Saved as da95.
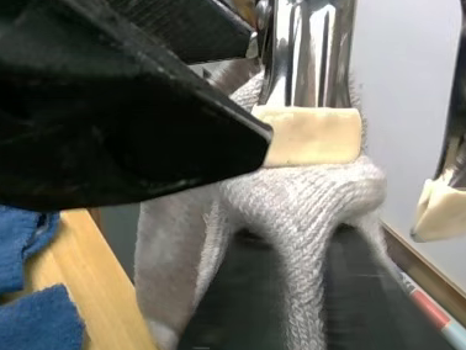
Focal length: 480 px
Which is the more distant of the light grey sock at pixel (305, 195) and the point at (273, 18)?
point at (273, 18)
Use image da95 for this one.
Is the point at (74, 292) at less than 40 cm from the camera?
yes
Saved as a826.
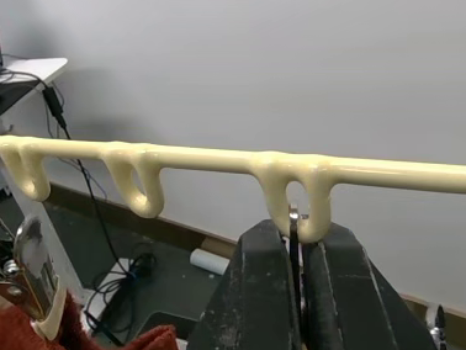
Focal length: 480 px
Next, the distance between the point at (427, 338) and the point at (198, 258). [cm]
116.1
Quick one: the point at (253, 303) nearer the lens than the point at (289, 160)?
yes
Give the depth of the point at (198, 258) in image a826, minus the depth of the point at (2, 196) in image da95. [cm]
114.2
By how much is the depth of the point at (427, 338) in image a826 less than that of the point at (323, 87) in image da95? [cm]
2.8
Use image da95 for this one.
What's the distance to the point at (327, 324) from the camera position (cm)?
6.4
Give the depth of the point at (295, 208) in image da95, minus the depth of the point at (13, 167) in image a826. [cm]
-4.7
